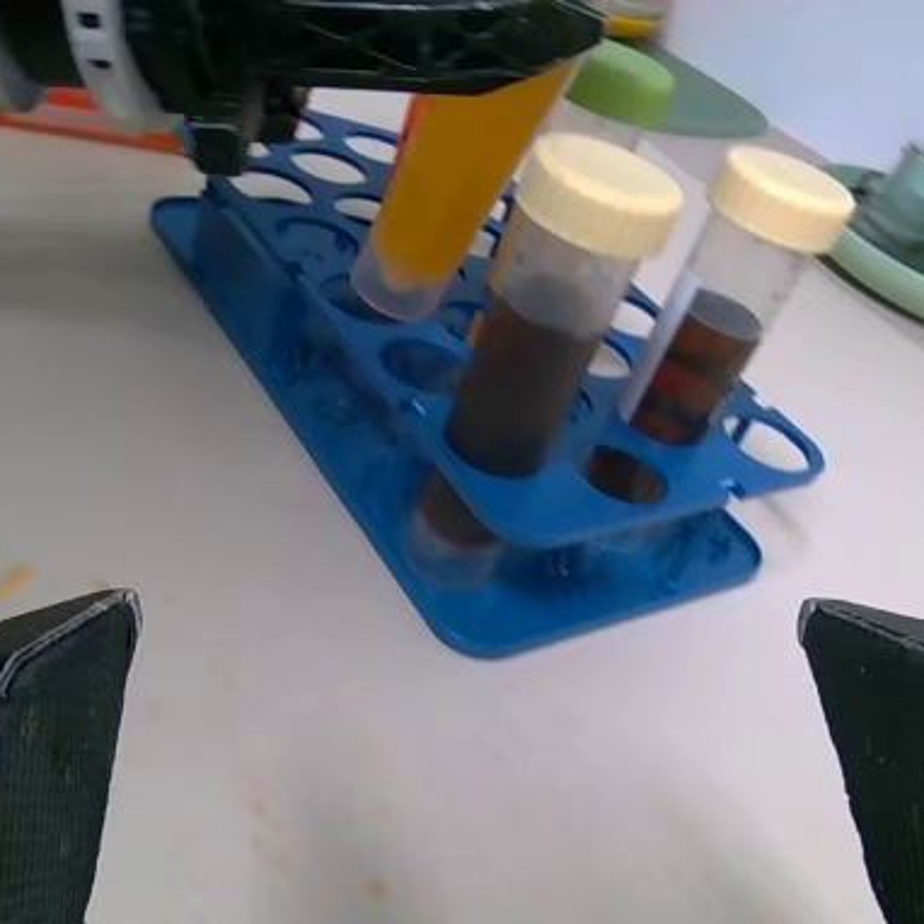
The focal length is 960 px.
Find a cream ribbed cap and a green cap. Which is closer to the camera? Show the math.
Cream ribbed cap: pixel (586, 192), depth ≈ 19.3 cm
Green cap: pixel (625, 85), depth ≈ 26.1 cm
Comparison: 19.3 < 26.1
Answer: cream ribbed cap
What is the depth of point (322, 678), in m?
0.235
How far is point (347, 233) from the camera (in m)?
0.311
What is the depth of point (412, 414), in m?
0.252
